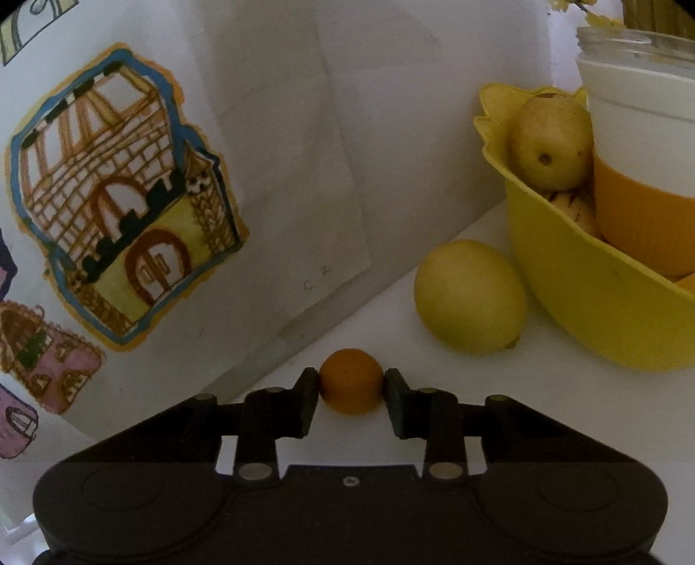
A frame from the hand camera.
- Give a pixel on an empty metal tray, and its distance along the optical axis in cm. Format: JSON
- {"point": null, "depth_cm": null}
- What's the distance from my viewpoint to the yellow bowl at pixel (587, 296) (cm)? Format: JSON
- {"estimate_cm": 11.0}
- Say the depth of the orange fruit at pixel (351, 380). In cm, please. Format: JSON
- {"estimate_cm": 13.6}
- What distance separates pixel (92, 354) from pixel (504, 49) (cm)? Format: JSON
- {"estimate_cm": 28.6}
